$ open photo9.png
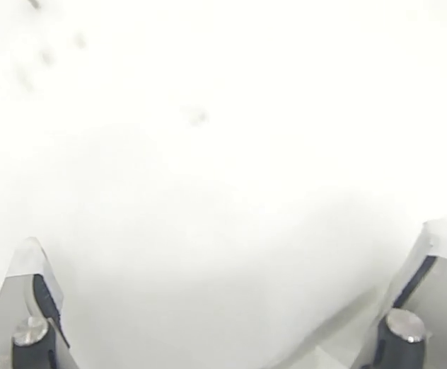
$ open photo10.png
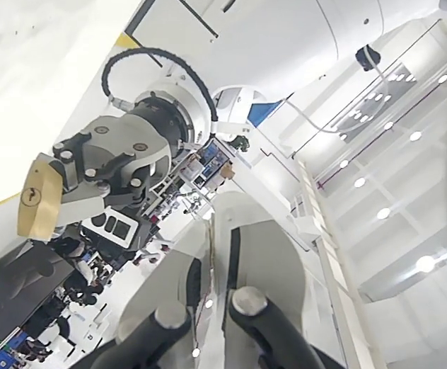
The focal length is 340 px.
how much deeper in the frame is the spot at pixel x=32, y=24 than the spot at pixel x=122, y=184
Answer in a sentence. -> The distance from the camera to the spot at pixel x=32, y=24 exceeds that to the spot at pixel x=122, y=184 by 0.094 meters.
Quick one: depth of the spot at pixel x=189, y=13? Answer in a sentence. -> The photo places the spot at pixel x=189, y=13 at a depth of 2.364 meters.
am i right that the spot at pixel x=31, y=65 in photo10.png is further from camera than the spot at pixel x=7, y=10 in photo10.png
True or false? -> true
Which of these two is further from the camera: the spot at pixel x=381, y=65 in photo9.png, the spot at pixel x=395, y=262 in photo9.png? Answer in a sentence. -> In terms of distance to the camera, between the spot at pixel x=381, y=65 in photo9.png and the spot at pixel x=395, y=262 in photo9.png the larger belongs to the spot at pixel x=381, y=65 in photo9.png.
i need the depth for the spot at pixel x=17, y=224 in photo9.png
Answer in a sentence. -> The spot at pixel x=17, y=224 in photo9.png lies at roughly 0.133 meters from the camera.
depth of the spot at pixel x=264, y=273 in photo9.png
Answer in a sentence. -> The spot at pixel x=264, y=273 in photo9.png sits 0.128 meters from the camera.
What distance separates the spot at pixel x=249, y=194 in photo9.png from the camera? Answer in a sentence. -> The spot at pixel x=249, y=194 in photo9.png appears at a camera distance of 0.136 meters.
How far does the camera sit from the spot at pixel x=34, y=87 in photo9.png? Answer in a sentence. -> The distance from the camera to the spot at pixel x=34, y=87 in photo9.png is 0.149 meters.
